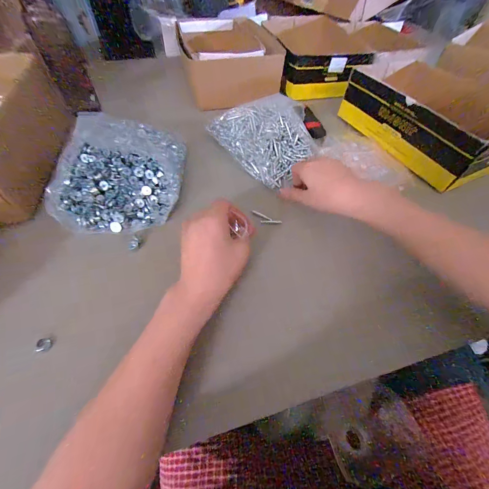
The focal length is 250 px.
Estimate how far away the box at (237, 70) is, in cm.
65.1
